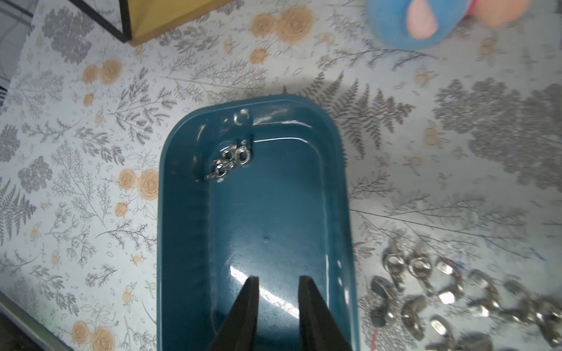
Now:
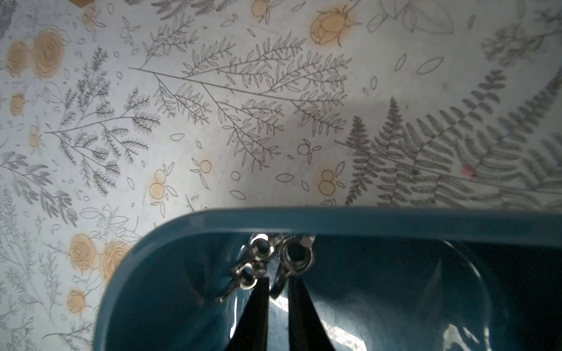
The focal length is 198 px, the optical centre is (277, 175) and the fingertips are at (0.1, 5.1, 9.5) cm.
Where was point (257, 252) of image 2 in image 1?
[225, 157]
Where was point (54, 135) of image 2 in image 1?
[112, 115]
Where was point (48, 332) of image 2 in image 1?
[100, 232]
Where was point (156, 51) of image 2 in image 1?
[176, 68]
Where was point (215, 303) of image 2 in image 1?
[204, 180]
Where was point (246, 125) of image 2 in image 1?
[221, 101]
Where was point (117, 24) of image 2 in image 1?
[155, 55]
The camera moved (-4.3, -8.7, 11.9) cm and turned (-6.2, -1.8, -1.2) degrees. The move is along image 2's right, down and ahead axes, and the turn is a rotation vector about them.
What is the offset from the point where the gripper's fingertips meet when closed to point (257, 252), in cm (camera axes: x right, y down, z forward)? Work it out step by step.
Same point in image 1: (225, 157)
Lens distortion: small
Corrected for the turn = (225, 157) rotated by (6.2, 1.8, 1.2) degrees = (231, 134)
Disparity in y = 134 − 252 = -118 px
Pixels from centre = 134 − 175 = -41 px
Depth = (focal length × move down − pixels from centre × move ahead) / disparity = (198 × (-8.7) − (-41) × 11.9) / (-118) = (-1722.6 − (-487.9)) / (-118) = -1234.7 / (-118) = 10.5 cm
Right of the camera ≈ -1.1 cm
Down from the camera ≈ 3.8 cm
From the fingertips = (right, down, depth) − fingertips = (-1.1, 3.8, 10.5) − (0.1, 5.1, 9.5) = (-1.2, -1.3, 1.0) cm
Between the fingers? maybe
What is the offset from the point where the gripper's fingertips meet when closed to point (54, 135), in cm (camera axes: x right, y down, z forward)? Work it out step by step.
Same point in image 1: (112, 115)
Lens distortion: small
Corrected for the turn = (112, 115) rotated by (6.2, 1.8, 1.2) degrees = (117, 89)
Disparity in x = 117 − 54 = 63 px
Pixels from centre = 117 − 277 = -160 px
Depth = (focal length × move right − pixels from centre × move ahead) / disparity = (198 × (-4.3) − (-160) × 11.9) / 63 = (-851.4 − (-1904)) / 63 = 1052.6 / 63 = 16.7 cm
Right of the camera ≈ -19.0 cm
Down from the camera ≈ -3.2 cm
From the fingertips = (right, down, depth) − fingertips = (-19.0, -3.2, 16.7) − (0.1, 5.1, 9.5) = (-19.1, -8.3, 7.2) cm
Between the fingers? no
